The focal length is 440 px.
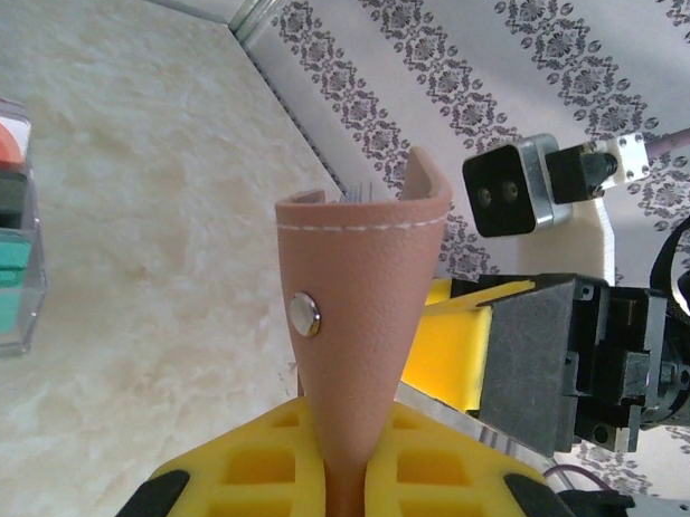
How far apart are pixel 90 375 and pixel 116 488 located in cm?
6.8

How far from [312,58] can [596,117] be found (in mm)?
433

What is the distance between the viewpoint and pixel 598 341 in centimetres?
15.9

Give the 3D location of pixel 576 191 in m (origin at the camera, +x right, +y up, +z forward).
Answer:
(0.096, 0.028, 0.182)

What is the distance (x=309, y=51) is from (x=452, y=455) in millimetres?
753

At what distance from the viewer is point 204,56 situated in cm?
58.4

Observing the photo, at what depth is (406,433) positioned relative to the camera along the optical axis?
0.243ft

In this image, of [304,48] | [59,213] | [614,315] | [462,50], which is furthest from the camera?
[304,48]

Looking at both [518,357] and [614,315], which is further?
[614,315]

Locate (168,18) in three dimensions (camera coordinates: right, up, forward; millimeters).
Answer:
(-230, 313, 571)

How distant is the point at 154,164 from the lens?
0.41 m

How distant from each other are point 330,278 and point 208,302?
32.8 centimetres

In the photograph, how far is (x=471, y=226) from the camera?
0.67 metres

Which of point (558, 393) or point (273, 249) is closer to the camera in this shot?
point (558, 393)

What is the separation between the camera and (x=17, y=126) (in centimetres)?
23.5

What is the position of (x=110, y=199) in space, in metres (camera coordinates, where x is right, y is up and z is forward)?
(-0.188, 0.047, 0.350)

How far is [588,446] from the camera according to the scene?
664 millimetres

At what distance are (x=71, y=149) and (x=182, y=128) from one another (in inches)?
5.46

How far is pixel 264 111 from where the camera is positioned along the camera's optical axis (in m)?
0.63

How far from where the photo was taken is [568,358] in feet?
0.50

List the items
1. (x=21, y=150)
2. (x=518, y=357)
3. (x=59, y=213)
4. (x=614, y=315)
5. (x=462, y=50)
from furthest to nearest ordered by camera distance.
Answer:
(x=462, y=50)
(x=59, y=213)
(x=21, y=150)
(x=614, y=315)
(x=518, y=357)

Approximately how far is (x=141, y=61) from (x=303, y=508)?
534 millimetres

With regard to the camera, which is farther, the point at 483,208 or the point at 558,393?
the point at 483,208
